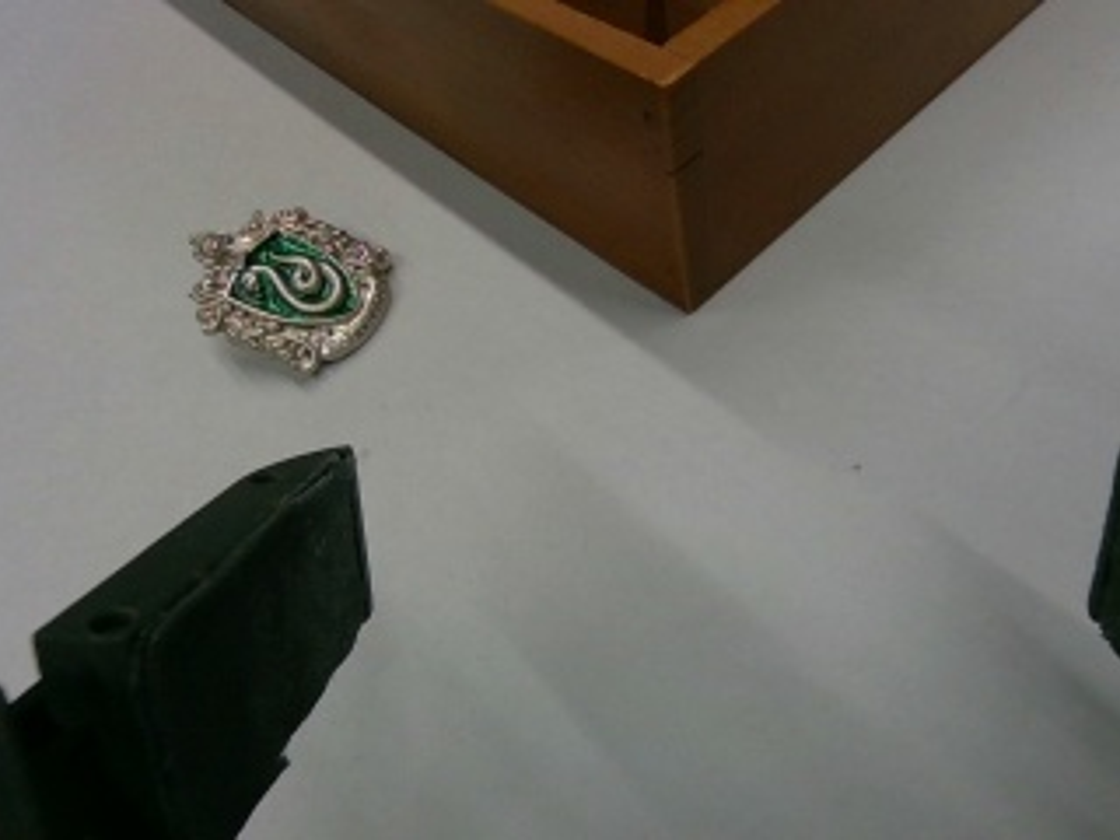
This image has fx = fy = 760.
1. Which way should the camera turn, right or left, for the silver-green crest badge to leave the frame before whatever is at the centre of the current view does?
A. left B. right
B. right
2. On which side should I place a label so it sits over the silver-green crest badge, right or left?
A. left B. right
A. left
